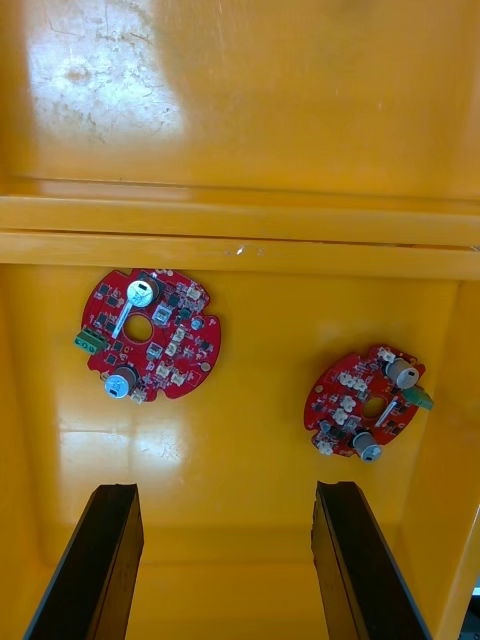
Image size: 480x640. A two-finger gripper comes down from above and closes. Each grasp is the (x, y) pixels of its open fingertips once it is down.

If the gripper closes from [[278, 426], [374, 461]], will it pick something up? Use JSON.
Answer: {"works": false, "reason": "slips"}

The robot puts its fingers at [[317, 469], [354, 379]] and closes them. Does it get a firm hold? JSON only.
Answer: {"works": false, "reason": "finger_hits_object"}

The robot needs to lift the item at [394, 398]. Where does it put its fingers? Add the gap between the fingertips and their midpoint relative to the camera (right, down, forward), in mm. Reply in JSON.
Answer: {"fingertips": [[307, 361], [431, 361]], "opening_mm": 89, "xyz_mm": [97, 36, 272]}

